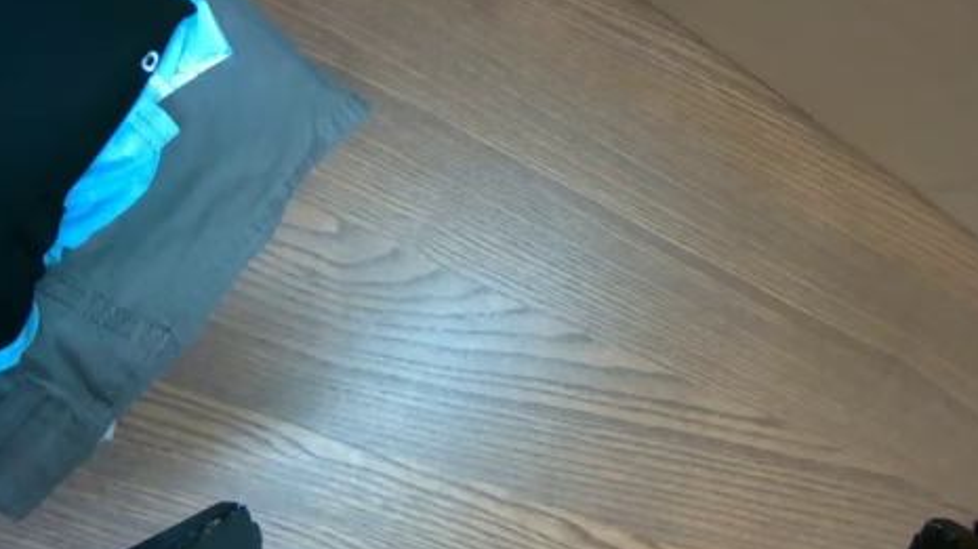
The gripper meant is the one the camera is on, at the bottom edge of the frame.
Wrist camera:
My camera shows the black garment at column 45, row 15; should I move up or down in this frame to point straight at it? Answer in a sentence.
Going by the hand-eye camera, the hand must shift toward the black garment at column 45, row 15 up.
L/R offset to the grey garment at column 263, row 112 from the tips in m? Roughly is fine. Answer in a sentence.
The off-center distance of the grey garment at column 263, row 112 from the gripper centerline is 0.16 meters left.
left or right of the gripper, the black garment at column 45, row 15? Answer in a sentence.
In the photo, the black garment at column 45, row 15 is found to the left of the gripper.
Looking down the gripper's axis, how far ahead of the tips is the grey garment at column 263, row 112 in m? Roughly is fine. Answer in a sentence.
The forward distance from the fingertips along the gripper's axis to the grey garment at column 263, row 112 is 0.28 meters.
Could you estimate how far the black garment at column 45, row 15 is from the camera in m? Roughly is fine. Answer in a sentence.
The estimated depth of the black garment at column 45, row 15 from the camera is 0.27 meters.
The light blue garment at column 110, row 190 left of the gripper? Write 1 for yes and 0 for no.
1
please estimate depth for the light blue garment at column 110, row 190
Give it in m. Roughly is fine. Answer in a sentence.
The estimated depth of the light blue garment at column 110, row 190 from the camera is 0.31 meters.
